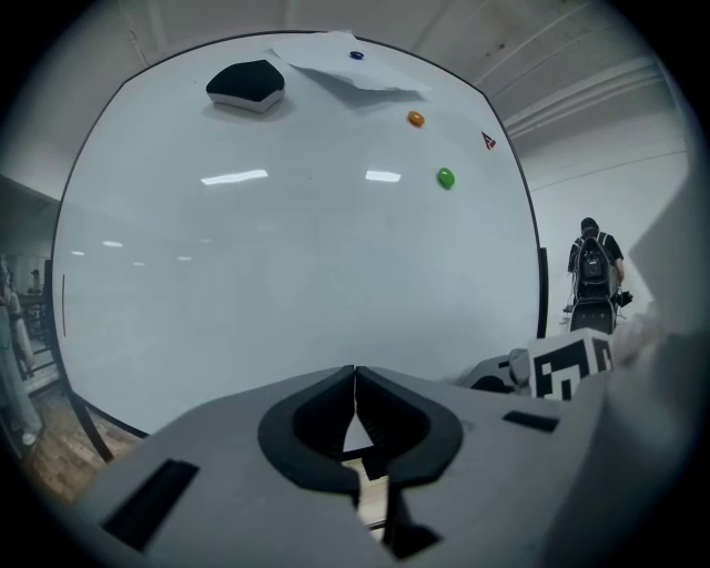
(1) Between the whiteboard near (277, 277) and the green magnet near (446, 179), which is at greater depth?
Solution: the green magnet
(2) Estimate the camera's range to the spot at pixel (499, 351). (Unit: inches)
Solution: 9.8 in
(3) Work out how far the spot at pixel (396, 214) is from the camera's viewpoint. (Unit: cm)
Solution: 19.4 cm
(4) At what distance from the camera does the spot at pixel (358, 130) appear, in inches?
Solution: 7.2 in
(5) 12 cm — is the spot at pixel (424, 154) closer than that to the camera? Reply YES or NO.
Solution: NO
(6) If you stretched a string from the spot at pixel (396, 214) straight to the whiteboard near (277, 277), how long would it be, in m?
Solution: 0.155 m
